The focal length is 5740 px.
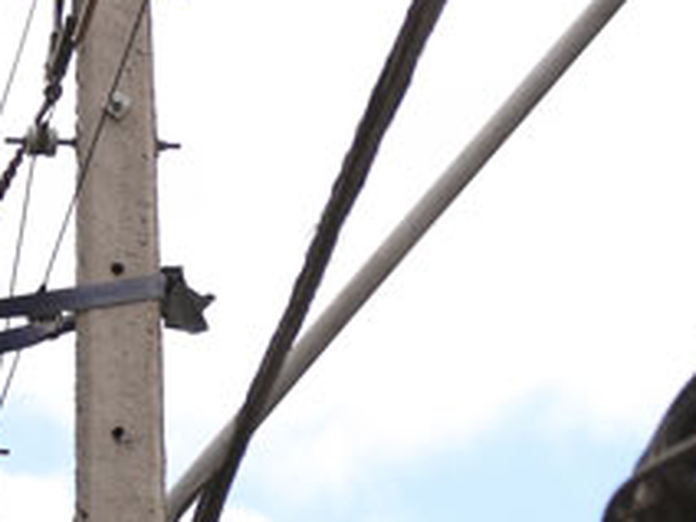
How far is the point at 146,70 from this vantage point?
15.2 metres

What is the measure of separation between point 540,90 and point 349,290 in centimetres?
91

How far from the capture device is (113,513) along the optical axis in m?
14.1

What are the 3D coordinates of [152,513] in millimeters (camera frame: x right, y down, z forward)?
(-482, 624, 14150)

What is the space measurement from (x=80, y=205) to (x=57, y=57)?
1.84 feet

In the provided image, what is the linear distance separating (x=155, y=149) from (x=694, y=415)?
7039 mm

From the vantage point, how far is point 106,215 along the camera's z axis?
1472cm

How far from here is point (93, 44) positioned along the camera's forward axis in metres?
15.2

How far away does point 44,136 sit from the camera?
15.4 m

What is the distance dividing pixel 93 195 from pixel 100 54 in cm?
51

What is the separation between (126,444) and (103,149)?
3.28 ft

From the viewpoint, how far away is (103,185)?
1482 centimetres

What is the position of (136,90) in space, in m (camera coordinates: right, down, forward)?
(-0.56, -0.45, 15.10)

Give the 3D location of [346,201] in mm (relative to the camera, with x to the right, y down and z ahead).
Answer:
(-3, -107, 10405)

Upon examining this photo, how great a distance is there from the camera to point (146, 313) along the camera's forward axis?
1453cm

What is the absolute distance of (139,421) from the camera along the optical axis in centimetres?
1435

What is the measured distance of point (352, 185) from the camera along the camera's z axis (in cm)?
1034
